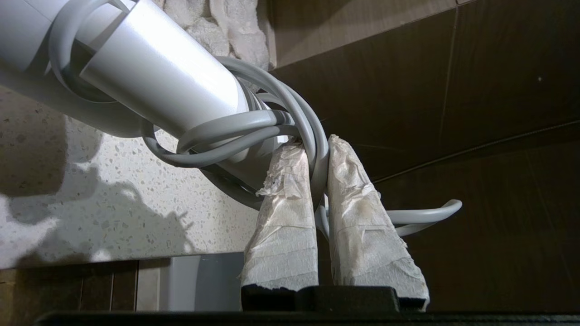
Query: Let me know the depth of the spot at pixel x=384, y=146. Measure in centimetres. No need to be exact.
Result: 85 cm.
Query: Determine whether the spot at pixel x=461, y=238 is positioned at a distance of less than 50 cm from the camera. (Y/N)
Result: N.
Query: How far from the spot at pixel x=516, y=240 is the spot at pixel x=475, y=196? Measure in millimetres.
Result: 180 mm.
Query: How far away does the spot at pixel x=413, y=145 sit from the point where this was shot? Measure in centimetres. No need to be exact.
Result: 87 cm.
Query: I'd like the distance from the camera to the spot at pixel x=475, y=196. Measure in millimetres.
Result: 1016 mm.
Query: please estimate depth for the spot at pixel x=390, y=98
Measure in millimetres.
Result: 582 mm.
